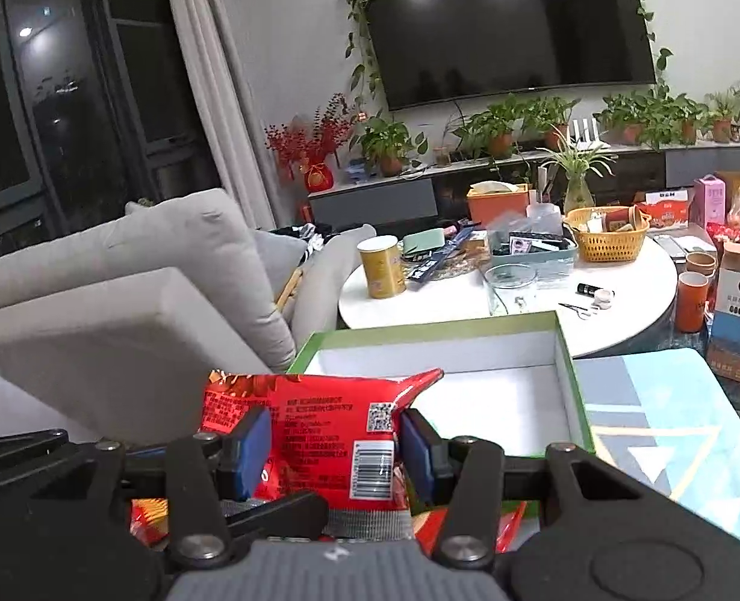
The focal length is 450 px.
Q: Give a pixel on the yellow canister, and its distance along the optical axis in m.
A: column 383, row 266, 0.934 meters
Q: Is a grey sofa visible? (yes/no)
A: Yes
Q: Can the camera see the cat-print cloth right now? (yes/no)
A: No
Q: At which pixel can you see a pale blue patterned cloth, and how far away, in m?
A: column 690, row 422, 0.323 meters
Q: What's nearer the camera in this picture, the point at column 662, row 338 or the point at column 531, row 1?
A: The point at column 662, row 338
